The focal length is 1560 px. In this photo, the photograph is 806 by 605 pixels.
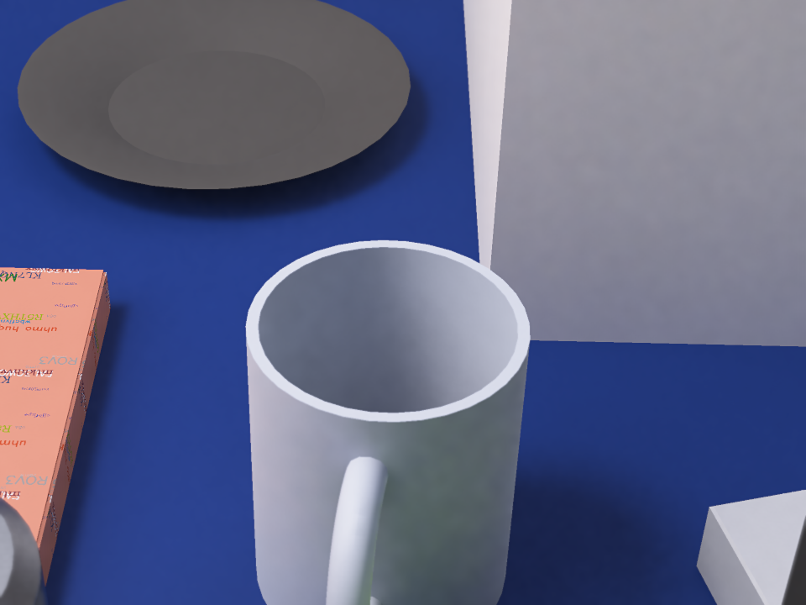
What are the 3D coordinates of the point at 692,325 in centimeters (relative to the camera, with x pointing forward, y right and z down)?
(51.6, 9.5, 0.8)

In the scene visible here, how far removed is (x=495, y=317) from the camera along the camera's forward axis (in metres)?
0.406

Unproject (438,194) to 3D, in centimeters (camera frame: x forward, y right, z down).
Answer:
(58.4, 1.3, -4.0)

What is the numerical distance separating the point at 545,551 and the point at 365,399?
0.221ft

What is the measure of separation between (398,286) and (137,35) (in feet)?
0.905

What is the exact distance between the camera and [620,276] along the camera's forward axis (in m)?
0.503

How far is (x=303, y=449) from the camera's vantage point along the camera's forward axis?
1.226 ft

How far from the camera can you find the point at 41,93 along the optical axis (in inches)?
23.84

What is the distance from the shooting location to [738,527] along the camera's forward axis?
0.421 meters

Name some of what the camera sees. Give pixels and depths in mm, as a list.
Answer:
- plate (213, 91): 630 mm

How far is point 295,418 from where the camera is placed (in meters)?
0.369

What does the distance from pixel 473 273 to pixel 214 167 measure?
196 mm

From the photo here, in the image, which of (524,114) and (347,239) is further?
(347,239)

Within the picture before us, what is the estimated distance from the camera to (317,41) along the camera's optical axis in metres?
0.651

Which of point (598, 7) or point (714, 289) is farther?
point (714, 289)

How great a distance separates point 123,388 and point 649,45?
0.637 ft

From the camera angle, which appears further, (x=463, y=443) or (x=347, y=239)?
(x=347, y=239)

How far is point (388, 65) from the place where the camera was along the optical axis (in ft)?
2.064
